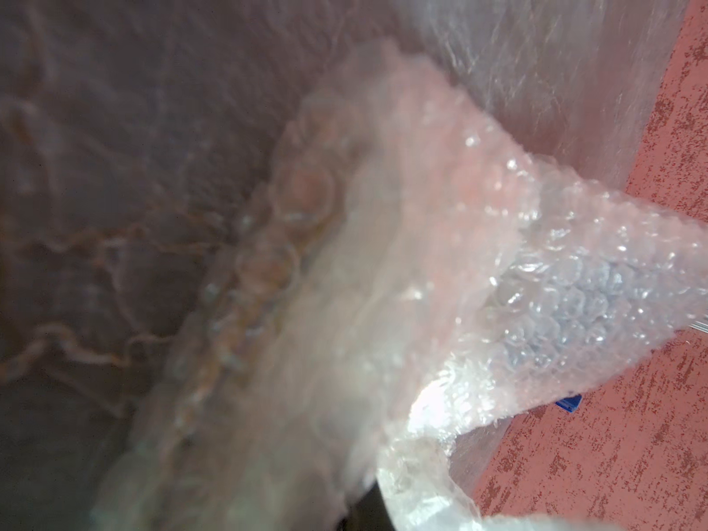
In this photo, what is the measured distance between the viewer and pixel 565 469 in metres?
0.68

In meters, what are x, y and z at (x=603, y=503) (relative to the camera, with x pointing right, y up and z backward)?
(0.508, -0.455, -0.630)

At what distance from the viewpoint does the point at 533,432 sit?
72.5 centimetres

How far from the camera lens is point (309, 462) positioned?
0.07 metres

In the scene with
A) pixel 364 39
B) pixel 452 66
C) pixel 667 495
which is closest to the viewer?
pixel 364 39

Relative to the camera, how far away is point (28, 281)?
0.04m

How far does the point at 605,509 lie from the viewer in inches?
24.62

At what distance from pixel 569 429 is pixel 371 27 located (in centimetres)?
89.7

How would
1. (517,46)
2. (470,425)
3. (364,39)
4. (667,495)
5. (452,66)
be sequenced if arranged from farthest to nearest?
(667,495) → (470,425) → (517,46) → (452,66) → (364,39)

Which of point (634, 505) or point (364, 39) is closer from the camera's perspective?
point (364, 39)

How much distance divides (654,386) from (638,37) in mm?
763

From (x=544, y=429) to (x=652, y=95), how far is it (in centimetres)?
66.1

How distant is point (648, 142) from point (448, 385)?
1.848 ft

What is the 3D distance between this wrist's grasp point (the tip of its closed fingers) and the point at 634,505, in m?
0.86

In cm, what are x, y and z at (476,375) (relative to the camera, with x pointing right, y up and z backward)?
(5.3, -4.5, -13.3)

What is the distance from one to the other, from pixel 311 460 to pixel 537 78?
155 mm

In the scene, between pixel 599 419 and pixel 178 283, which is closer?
pixel 178 283

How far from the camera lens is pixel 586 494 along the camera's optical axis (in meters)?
0.65

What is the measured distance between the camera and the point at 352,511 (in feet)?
0.22

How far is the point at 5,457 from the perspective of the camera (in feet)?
0.14

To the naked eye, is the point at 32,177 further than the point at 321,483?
No

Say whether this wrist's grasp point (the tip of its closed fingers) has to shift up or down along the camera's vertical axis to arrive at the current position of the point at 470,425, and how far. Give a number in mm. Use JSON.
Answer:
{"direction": "down", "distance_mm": 21}

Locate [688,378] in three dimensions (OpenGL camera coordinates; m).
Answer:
(0.711, -0.225, -0.663)

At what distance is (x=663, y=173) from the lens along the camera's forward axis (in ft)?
1.59

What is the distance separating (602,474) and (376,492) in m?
0.86

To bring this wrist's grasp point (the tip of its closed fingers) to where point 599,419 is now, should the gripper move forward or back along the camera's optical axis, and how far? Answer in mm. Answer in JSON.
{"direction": "forward", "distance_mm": 593}

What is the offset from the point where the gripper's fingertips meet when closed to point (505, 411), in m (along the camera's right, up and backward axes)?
(0.077, -0.017, -0.052)
